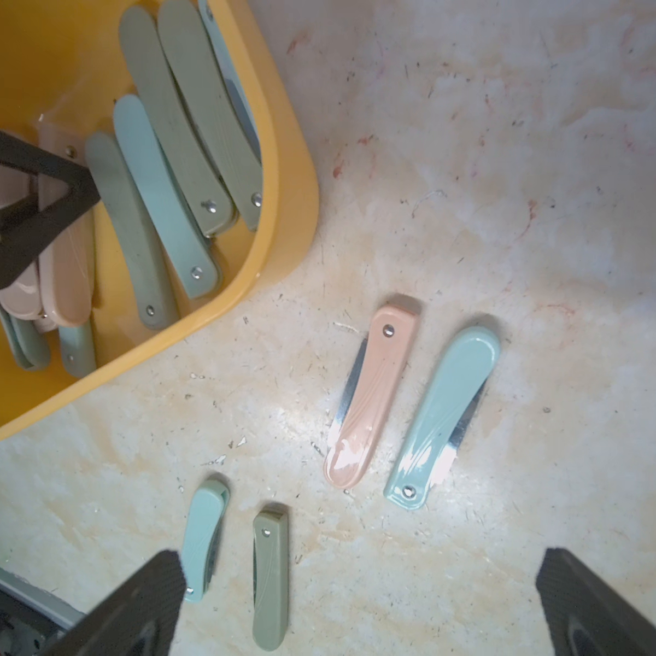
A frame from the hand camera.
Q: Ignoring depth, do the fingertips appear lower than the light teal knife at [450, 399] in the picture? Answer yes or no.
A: yes
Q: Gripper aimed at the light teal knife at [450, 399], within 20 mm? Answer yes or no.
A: no
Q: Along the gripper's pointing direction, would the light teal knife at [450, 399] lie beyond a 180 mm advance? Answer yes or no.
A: no
